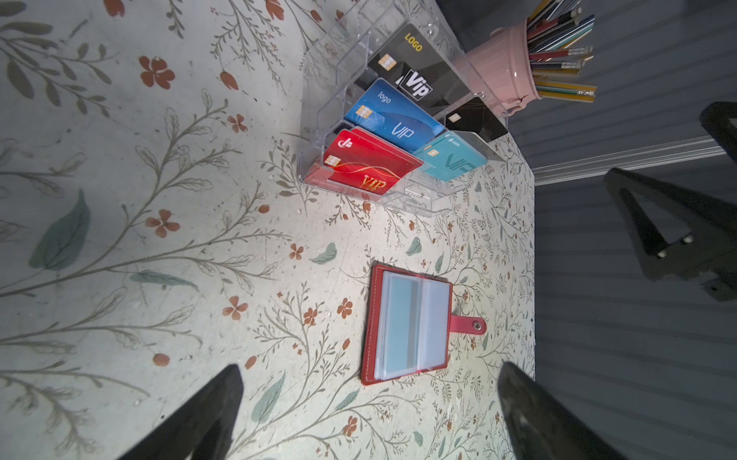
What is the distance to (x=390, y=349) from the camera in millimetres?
256

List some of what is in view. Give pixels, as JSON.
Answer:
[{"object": "clear box", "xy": [430, 200]}]

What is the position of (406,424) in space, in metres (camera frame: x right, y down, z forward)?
(0.042, 0.198, 0.282)

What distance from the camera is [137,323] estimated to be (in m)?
0.134

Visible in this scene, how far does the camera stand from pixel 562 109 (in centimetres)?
58.7

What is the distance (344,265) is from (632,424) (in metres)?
0.763

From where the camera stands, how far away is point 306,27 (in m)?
0.220

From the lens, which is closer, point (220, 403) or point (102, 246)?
point (220, 403)

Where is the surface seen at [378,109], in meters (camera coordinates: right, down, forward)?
(0.007, -0.082, 0.187)

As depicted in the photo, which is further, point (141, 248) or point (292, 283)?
point (292, 283)

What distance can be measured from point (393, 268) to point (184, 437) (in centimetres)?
22.1

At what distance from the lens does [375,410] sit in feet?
0.821

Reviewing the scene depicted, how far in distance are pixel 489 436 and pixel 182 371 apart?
19.28 inches

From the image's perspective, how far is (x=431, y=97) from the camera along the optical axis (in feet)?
0.688

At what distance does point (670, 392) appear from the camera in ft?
1.746

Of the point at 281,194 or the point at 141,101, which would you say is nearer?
the point at 141,101

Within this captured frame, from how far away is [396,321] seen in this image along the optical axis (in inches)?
10.44

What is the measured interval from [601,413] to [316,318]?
76.2 cm
